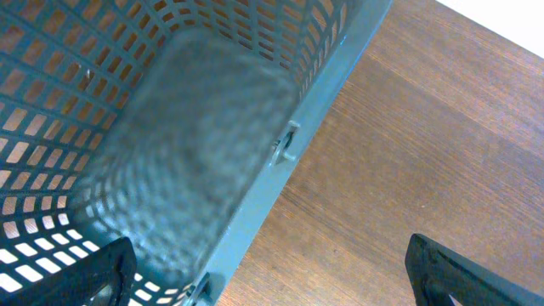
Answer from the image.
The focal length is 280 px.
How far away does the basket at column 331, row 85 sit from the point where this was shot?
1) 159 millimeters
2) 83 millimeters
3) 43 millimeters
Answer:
1)
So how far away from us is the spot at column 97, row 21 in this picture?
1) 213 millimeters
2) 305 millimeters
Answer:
2)
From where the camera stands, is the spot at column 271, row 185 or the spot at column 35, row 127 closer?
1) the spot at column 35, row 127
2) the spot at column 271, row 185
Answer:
2)
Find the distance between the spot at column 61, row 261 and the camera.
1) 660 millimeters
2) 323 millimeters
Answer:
2)
